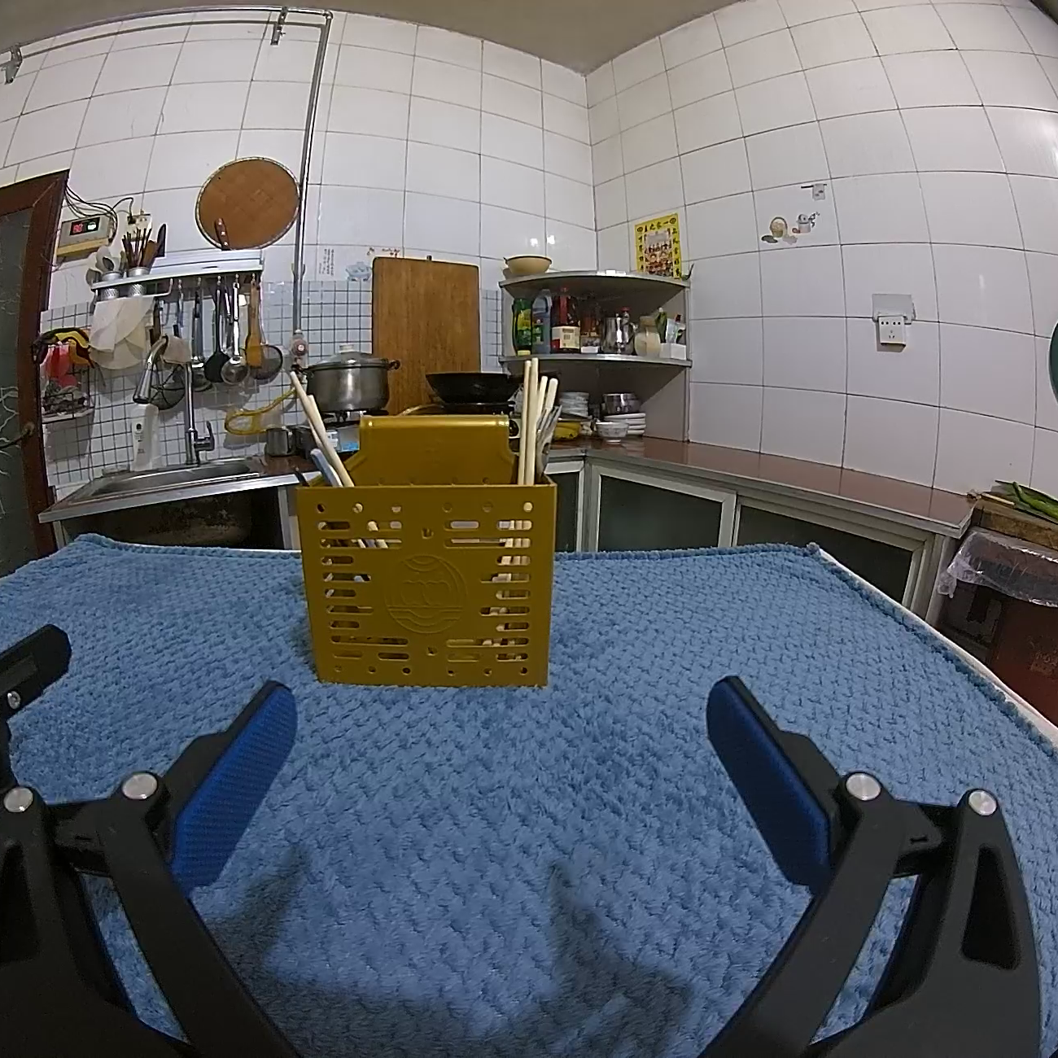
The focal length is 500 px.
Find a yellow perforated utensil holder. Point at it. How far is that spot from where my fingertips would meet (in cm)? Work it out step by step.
Where the fingertips would meet: pixel (502, 672), depth ≈ 12.9 cm
Yellow perforated utensil holder: pixel (426, 585), depth ≈ 29.3 cm
Forward = object depth - fingertip depth = 29.3 - 12.9 = 16.4 cm
Right of the fingertips ≈ -4.3 cm
Down from the fingertips ≈ -0.6 cm
Distance = sqrt(forward^2 + right^2 + down^2) = sqrt(16.4^2 + (-4.3)^2 + (-0.6)^2) = 17.0 cm
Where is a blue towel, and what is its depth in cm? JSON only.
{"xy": [548, 868], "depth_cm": 17.5}
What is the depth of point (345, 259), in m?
1.530
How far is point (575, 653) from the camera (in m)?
0.352
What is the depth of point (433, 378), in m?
1.521
